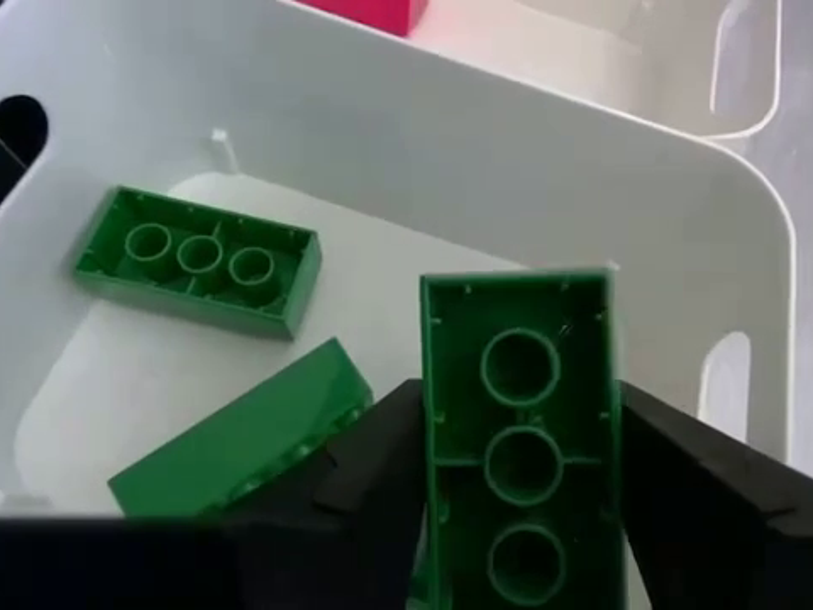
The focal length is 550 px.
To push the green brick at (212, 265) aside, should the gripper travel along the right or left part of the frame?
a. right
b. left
b

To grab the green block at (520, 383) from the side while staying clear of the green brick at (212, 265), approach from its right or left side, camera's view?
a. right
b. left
a

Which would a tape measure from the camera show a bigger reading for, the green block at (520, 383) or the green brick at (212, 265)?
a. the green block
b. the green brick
b

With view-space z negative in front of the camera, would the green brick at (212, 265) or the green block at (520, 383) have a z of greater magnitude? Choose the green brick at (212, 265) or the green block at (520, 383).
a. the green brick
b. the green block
a

